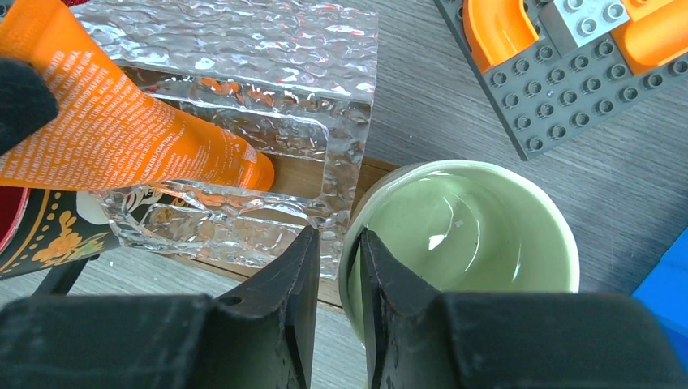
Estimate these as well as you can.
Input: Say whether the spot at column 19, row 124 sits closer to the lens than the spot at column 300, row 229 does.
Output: Yes.
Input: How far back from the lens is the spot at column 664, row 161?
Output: 22.8cm.
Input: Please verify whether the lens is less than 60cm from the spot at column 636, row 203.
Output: Yes.
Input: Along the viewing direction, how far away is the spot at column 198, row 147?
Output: 11.9cm.
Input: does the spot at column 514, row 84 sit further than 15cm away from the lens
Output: Yes.
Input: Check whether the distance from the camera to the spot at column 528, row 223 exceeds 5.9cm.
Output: Yes.
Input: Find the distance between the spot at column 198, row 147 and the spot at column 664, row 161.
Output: 28.1cm.
